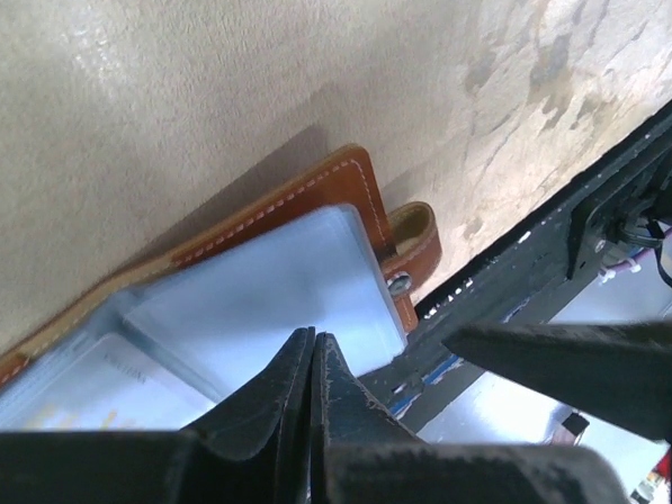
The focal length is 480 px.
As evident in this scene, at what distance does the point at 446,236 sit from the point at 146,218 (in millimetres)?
139

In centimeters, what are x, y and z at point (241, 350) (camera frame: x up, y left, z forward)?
(-3.0, 2.9, 14.6)

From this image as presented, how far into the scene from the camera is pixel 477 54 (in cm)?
16.6

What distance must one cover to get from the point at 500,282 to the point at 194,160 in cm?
20.6

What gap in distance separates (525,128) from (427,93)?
0.072m

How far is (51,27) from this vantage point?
0.090 meters

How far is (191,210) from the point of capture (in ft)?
0.426

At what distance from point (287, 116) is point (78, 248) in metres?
0.063

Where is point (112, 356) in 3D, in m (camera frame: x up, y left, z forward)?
(-0.027, 0.059, 0.126)

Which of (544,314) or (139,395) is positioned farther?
(544,314)

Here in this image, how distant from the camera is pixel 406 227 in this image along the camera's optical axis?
162 millimetres

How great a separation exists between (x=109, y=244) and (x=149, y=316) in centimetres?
2.1

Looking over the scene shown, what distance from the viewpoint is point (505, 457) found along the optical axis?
0.032m

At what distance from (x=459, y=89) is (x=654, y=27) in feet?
0.453

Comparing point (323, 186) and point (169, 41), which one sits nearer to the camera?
point (169, 41)

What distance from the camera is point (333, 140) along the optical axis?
147 mm

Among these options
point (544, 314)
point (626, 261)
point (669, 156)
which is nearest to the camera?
point (669, 156)

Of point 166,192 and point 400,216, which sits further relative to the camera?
point 400,216

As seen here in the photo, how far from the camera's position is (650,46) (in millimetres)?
242

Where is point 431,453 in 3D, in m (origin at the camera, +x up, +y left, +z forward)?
(-0.014, -0.006, 0.032)

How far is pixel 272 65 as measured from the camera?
0.399 feet

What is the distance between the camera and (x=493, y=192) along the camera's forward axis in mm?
225

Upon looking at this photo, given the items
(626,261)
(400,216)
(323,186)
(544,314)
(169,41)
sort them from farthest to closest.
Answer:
(626,261) → (544,314) → (400,216) → (323,186) → (169,41)
